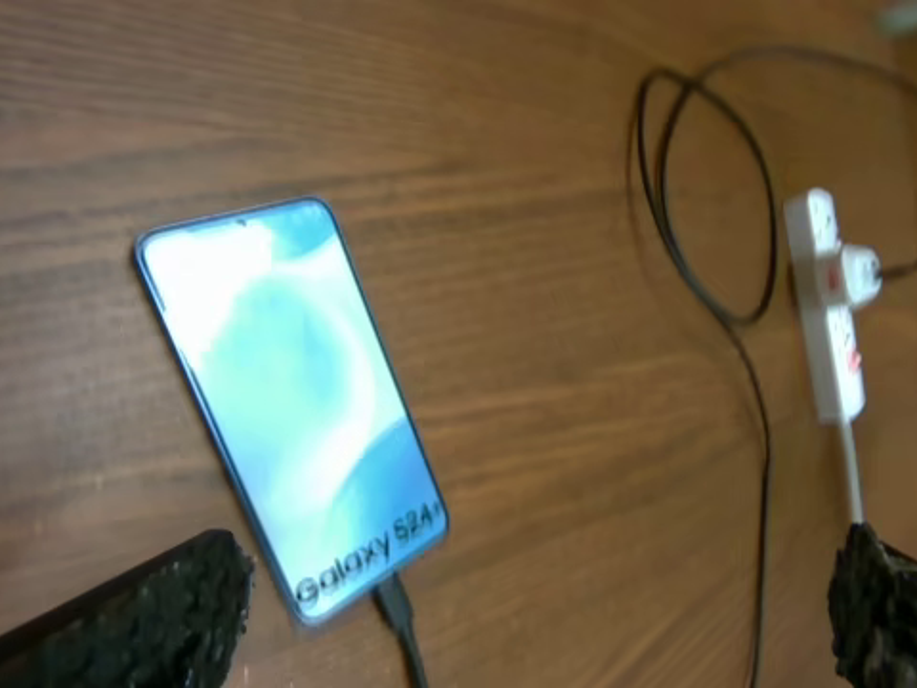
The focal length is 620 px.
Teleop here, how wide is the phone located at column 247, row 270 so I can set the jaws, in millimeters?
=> 73 millimeters
